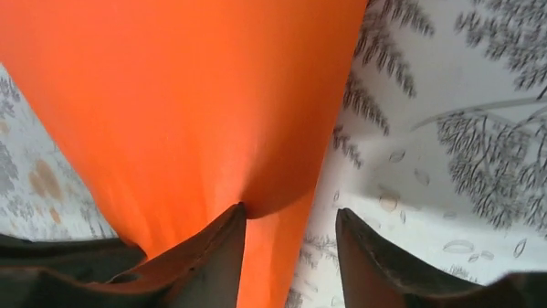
Q1. From the jaws, how far left or right is the orange paper sheet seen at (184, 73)?
A1. 2.0 inches to the left.

Q2. How much further along its pointing direction must the tool tip go to reach the level of the orange paper sheet?
A2. Roughly 2.5 inches.

